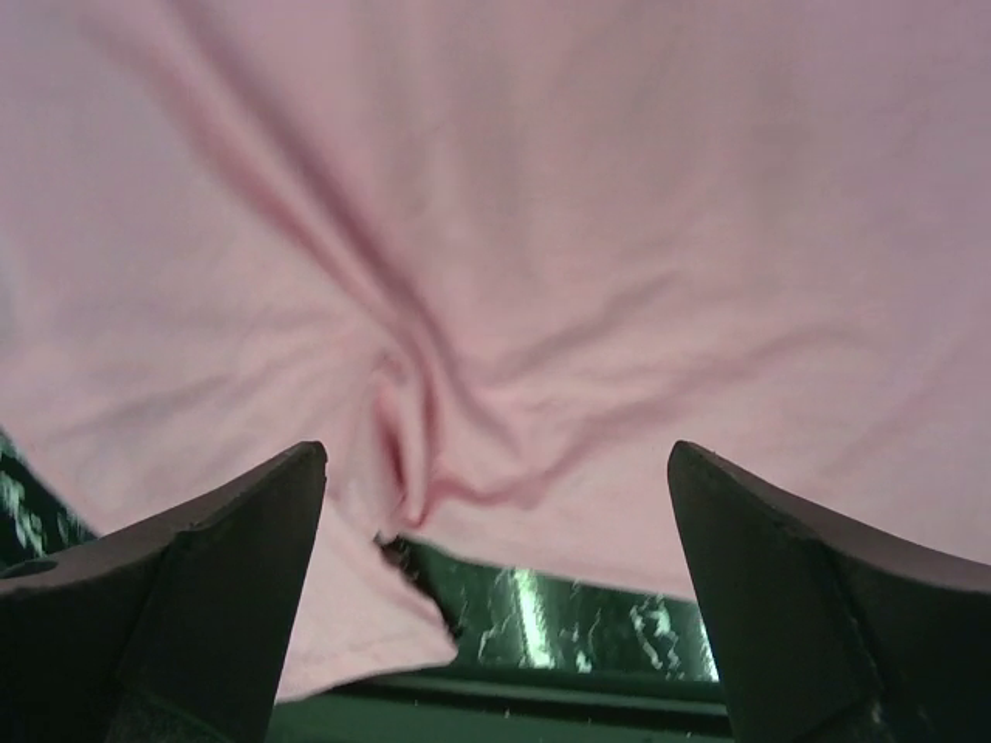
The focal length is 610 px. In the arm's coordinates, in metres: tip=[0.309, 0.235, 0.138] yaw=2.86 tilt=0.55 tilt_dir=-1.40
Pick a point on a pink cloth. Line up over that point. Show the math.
Pink cloth: pixel (493, 248)
Going straight down, the gripper lands at: (573, 318)
Offset right in the picture ≈ -0.035 m
Offset up in the picture ≈ 0.028 m
Picture right, in the arm's axes = (cos(yaw), sin(yaw)) = (cos(2.86), sin(2.86)) = (-0.961, 0.278)
Picture up, in the arm's axes = (-sin(yaw), cos(yaw)) = (-0.278, -0.961)
Move = offset right * picture right + offset up * picture up = -0.035 * (-0.961, 0.278) + 0.028 * (-0.278, -0.961) = (0.026, -0.037) m
Goal = tip + move = (0.309, 0.235) + (0.026, -0.037) = (0.335, 0.198) m
Distance to move = sqrt(0.026^2 + (-0.037)^2) = 0.045 m
Lined up before moving (within 0.02 m)? 0.045 >= 0.02, so no
